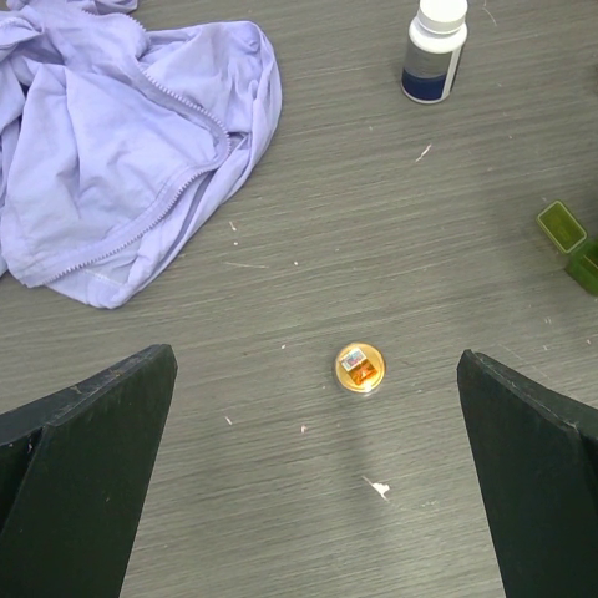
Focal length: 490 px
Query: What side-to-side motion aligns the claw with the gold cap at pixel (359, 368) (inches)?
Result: 1.2 in right
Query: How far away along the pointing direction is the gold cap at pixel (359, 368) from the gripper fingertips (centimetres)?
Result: 10.9 cm
